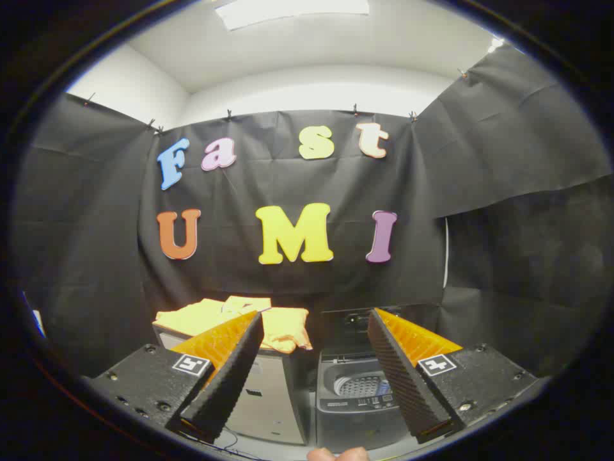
How far is it from point x=256, y=134 over to the yellow clothes near x=284, y=328? Answer: About 1200 millimetres
Is the yellow clothes near x=284, y=328 farther from the camera than point x=295, y=266, or is it the other way around? Answer: Point x=295, y=266
Distance of point x=256, y=134 from the lens? Answer: About 1143 millimetres
What's the distance from my viewpoint to point x=283, y=163? Answer: About 1109 millimetres
Estimate how far from the lens point x=419, y=298 is. Answer: About 969 millimetres
Depth estimate for point x=276, y=383, please. Answer: About 408 millimetres
